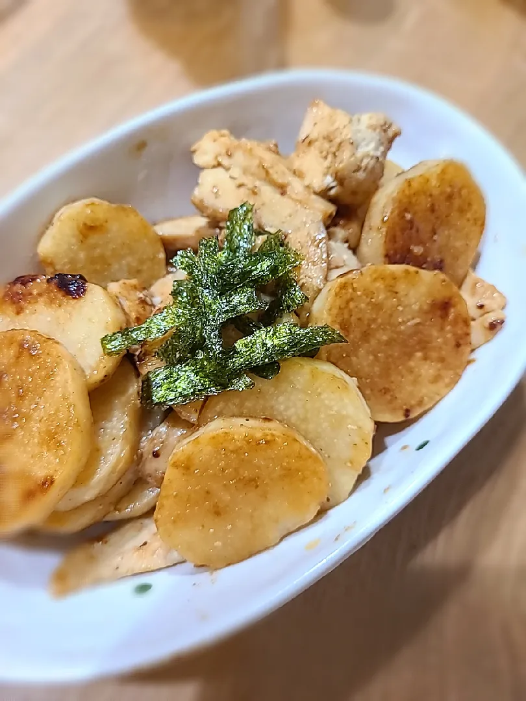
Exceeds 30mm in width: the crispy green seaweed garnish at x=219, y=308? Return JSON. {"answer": true}
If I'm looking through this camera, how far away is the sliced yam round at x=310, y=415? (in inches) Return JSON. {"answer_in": 9.2}
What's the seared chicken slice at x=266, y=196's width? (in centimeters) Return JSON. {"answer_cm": 2.7}
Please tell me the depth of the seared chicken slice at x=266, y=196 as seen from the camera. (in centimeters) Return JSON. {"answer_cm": 27.1}
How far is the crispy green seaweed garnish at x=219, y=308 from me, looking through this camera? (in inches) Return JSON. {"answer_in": 9.4}
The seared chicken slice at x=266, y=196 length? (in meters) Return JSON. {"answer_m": 0.055}
